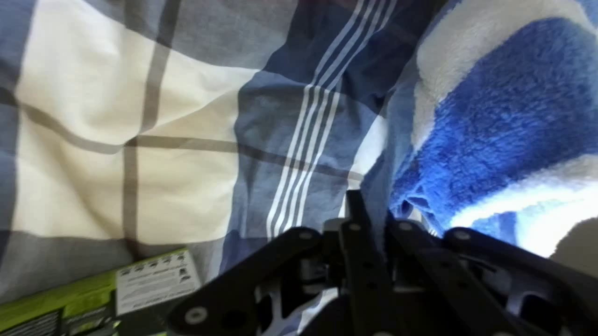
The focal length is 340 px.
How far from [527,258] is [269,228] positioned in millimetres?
263

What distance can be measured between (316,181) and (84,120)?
21.3cm

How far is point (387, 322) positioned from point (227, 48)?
0.701 ft

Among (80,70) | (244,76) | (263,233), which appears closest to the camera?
(80,70)

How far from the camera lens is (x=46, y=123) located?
0.666 ft

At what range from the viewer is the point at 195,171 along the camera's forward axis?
27.1 cm

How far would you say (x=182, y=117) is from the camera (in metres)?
0.247

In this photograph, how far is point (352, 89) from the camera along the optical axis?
324 mm

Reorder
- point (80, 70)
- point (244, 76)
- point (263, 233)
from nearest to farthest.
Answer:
point (80, 70) → point (244, 76) → point (263, 233)

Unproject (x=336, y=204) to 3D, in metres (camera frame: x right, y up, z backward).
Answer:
(0.039, -0.038, -0.391)

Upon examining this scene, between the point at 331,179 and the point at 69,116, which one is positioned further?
the point at 331,179

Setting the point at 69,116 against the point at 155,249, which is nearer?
the point at 69,116

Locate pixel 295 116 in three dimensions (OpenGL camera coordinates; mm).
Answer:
(-5, 49, -306)

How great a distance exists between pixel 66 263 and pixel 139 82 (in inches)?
5.23

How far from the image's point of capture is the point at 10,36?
0.582ft

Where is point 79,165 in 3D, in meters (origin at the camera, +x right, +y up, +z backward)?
(-0.144, 0.003, -0.222)

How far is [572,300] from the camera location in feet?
0.302

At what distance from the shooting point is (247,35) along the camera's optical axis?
23.9cm

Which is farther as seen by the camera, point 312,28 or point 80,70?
point 312,28

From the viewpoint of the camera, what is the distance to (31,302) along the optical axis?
8.75 inches

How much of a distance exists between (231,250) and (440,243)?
0.240m

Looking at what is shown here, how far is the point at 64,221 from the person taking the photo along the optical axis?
22.2 cm

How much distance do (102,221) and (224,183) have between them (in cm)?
9.4
